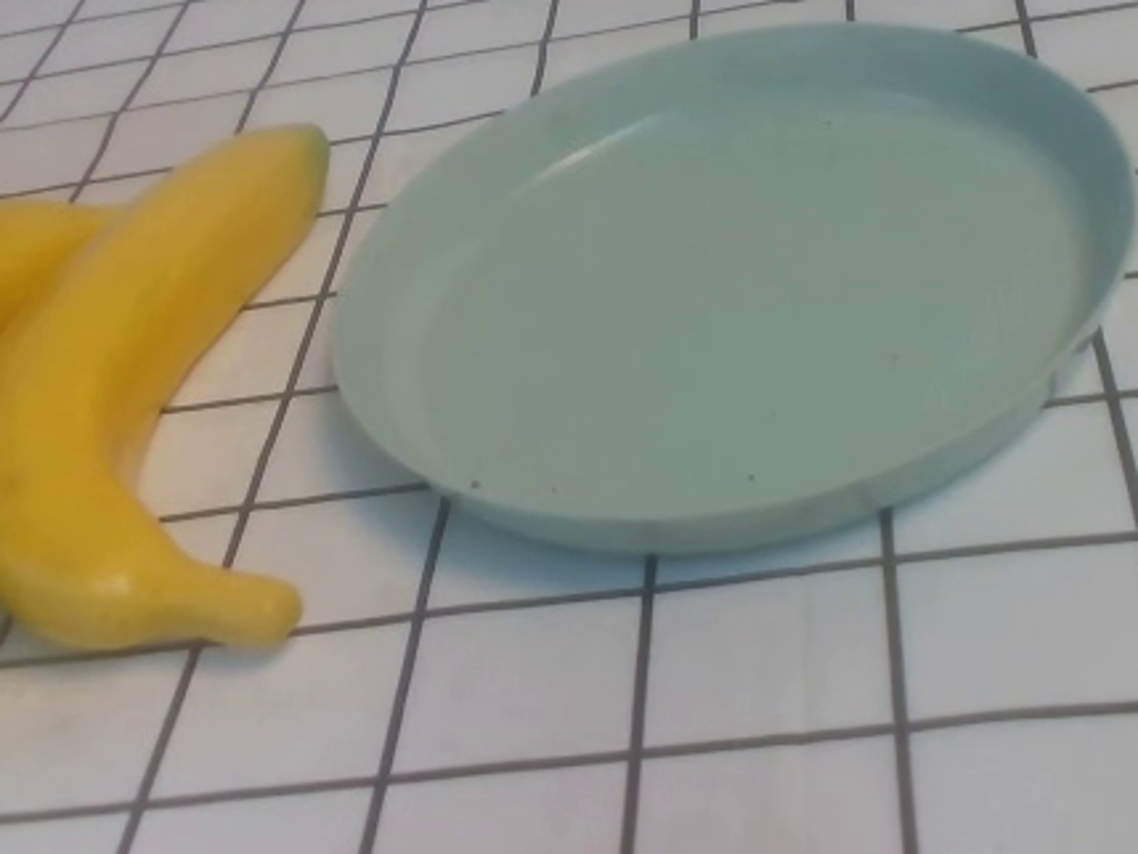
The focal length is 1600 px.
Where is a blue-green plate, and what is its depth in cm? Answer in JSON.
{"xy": [738, 290], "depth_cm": 40.5}
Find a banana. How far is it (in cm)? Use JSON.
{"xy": [83, 375], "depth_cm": 37.9}
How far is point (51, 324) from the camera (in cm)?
39.0
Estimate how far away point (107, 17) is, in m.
0.631
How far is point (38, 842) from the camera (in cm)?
32.3
